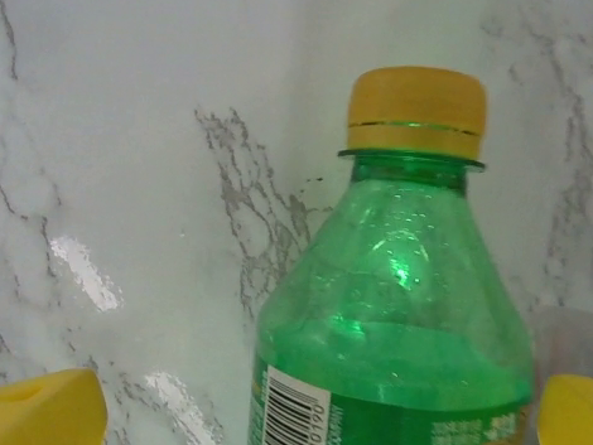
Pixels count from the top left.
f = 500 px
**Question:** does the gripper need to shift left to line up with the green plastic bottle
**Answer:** No

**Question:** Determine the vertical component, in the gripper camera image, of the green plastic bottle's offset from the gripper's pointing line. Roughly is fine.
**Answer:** 1 cm up

